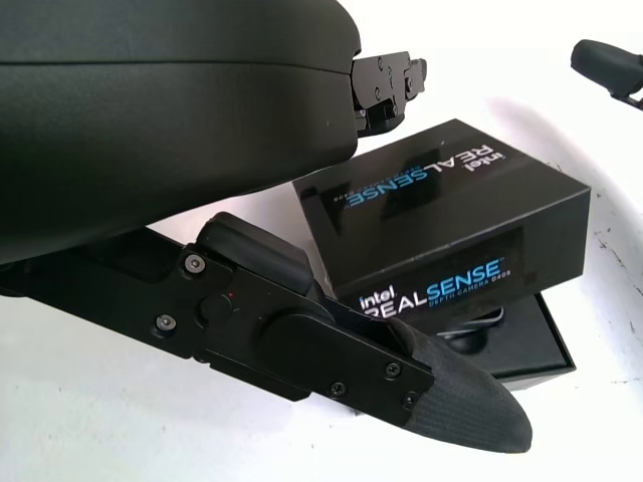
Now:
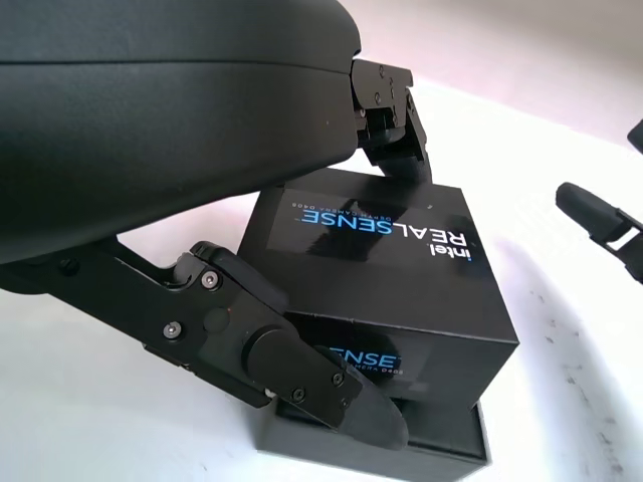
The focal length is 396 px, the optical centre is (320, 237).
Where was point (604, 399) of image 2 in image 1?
[637, 253]
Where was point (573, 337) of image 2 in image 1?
[600, 199]
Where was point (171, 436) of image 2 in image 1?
[268, 428]
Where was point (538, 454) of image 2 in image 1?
[588, 327]
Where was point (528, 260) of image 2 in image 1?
[543, 126]
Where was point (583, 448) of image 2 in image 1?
[625, 307]
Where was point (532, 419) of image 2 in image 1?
[578, 296]
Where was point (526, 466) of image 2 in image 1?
[580, 341]
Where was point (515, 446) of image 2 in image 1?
[568, 326]
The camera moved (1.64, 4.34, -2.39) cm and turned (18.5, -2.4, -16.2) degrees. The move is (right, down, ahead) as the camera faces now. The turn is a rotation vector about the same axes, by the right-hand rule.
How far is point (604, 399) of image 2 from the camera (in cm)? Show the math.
Match in image 1: (637, 253)
Lens distortion: small
With the camera's turn undone = (637, 253) rotated by (-18.5, 2.4, 16.2) degrees = (664, 497)
Disparity in y = 497 − 399 = 98 px
Pixels from centre = 497 − 237 = 260 px
Depth = (focal length × move down − pixels from centre × move ahead) / disparity = (396 × 4.34 − 260 × (-2.39)) / 98 = (1718.64 − (-621.4)) / 98 = 2340.04 / 98 = 23.9 cm
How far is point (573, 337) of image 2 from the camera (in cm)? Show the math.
Match in image 1: (600, 199)
Lens distortion: small
With the camera's turn undone = (600, 199) rotated by (-18.5, 2.4, 16.2) degrees = (623, 419)
Disparity in y = 419 − 337 = 82 px
Pixels from centre = 419 − 237 = 182 px
Depth = (focal length × move down − pixels from centre × move ahead) / disparity = (396 × 4.34 − 182 × (-2.39)) / 82 = (1718.64 − (-434.98)) / 82 = 2153.62 / 82 = 26.3 cm
